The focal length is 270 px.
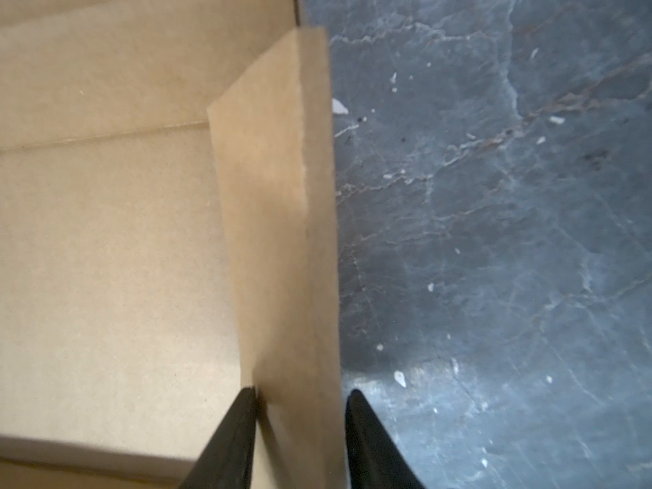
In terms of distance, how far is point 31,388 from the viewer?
0.109 meters

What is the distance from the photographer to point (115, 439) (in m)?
0.110

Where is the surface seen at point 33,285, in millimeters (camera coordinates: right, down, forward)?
(-122, 16, 103)

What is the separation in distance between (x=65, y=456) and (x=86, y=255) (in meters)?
0.089

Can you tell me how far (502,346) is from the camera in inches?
4.45

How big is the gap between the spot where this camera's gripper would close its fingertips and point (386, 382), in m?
0.043

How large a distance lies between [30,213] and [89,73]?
0.206 feet

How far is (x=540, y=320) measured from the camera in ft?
0.363

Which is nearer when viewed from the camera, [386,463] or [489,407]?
[386,463]

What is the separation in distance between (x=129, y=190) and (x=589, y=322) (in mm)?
176

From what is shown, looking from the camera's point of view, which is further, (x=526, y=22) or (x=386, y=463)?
(x=526, y=22)

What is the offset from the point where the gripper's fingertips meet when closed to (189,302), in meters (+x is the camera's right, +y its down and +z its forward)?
(-0.043, -0.029, 0.009)

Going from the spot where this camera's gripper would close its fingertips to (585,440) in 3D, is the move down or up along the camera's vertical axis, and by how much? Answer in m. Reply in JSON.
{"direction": "down", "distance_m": 0.019}

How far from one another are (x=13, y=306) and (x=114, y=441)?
2.74 inches

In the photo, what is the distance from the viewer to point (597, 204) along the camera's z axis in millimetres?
104

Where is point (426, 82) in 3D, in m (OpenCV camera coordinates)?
(0.035, -0.054, 0.103)

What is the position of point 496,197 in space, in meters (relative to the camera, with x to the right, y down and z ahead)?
(0.061, -0.016, 0.106)

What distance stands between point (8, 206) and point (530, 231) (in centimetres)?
20.3

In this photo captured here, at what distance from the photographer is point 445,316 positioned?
11.3 cm

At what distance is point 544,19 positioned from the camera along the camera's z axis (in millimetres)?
98

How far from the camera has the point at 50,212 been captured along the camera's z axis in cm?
9.9

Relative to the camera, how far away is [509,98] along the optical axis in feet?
0.334

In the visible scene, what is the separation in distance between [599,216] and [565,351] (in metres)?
0.047

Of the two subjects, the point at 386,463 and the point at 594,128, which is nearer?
the point at 386,463

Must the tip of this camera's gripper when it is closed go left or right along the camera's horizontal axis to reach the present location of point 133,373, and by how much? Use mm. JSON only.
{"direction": "left", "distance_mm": 70}
